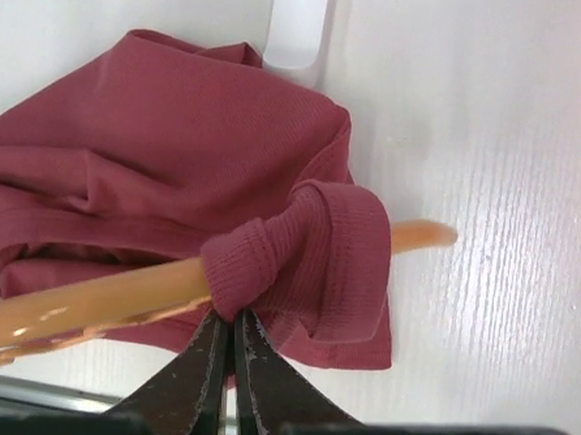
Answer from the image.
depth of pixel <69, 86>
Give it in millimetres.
297 millimetres
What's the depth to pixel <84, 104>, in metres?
0.284 metres
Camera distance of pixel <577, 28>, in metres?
0.275 metres
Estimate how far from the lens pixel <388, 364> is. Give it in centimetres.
28.9 centimetres
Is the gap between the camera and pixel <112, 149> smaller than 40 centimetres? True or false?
true
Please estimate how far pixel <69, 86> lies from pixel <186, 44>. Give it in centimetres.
7.5 centimetres
